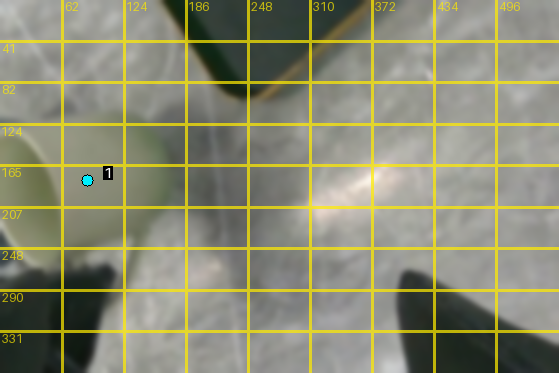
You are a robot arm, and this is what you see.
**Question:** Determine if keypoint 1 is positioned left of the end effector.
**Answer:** Yes.

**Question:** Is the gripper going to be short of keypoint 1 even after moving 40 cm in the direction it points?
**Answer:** No.

